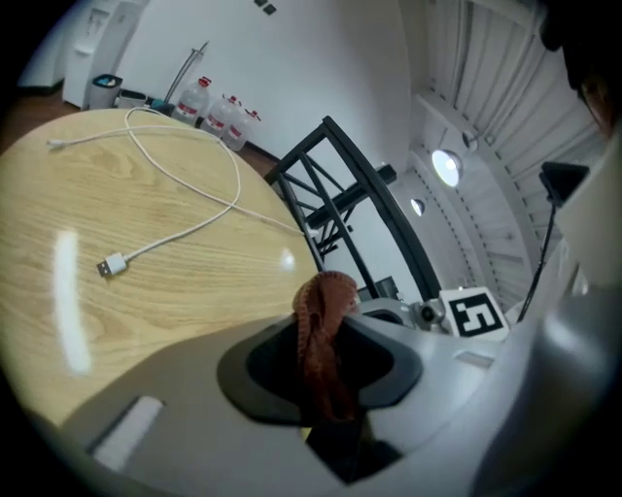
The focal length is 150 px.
For this image, determine the depth of pixel 362,112. Report lengths in metres. Format: JSON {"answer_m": 1.54}
For this image, determine the depth of pixel 309,196. Report lengths in metres. Format: JSON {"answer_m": 2.95}
For this image, determine the depth of pixel 256,314. Report lengths in metres. Format: JSON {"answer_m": 0.17}
For this image, determine the depth of pixel 219,130. Report lengths in metres. Format: JSON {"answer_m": 1.11}
For this image, determine the depth of pixel 342,170. Report lengths in metres. Format: JSON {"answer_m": 2.56}
For this image, determine the depth of pixel 427,140. Report lengths in metres. Format: JSON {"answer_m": 2.08}
